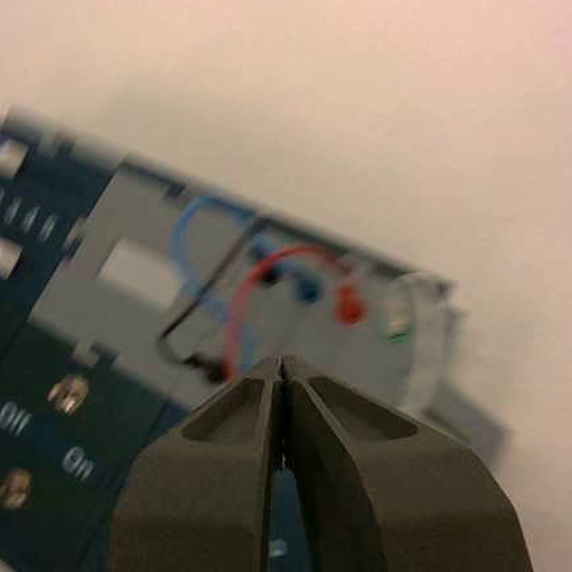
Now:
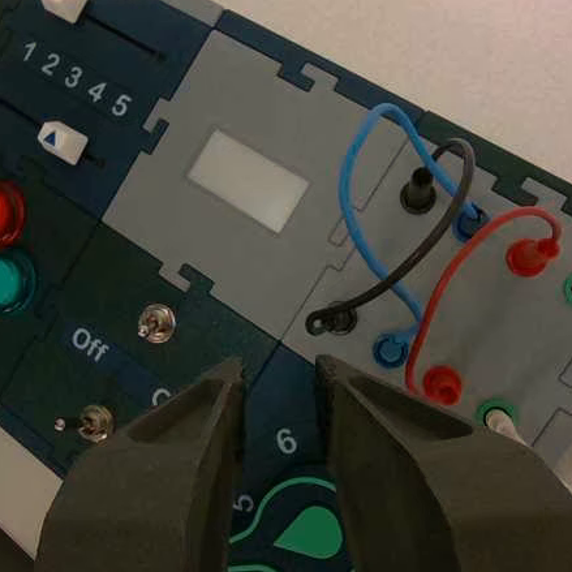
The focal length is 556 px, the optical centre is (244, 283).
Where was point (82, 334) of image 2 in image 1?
[9, 408]
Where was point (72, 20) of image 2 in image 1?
[15, 166]
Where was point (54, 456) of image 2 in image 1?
out of view
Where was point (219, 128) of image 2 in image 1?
[122, 238]
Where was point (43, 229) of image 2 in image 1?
out of view
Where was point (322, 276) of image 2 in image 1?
[201, 340]
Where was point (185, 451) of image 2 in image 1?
on the gripper
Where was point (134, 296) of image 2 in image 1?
[53, 371]
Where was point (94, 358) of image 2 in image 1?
[17, 429]
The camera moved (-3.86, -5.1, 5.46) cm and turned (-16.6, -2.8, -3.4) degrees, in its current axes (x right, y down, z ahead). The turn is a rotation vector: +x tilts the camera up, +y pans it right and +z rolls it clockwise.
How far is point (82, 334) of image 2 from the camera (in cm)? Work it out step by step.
Match in image 1: (9, 408)
Lens distortion: small
Corrected for the turn = (9, 408) rotated by (16.6, 2.8, 3.4) degrees = (43, 231)
Shift in y = 231 - 334 = -103 px
Pixels from centre = 231 - 283 = -52 px
Depth = (focal length * move down - pixels from centre * move ahead) / shift = (556 * (-5.1) - (-52) * 5.46) / (-103) = (-2835.6 - (-283.92)) / (-103) = -2551.68 / (-103) = 24.8 cm
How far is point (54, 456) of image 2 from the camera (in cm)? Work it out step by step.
Match in image 1: out of view, so can't triangulate
Depth by eye ~ 25.3 cm
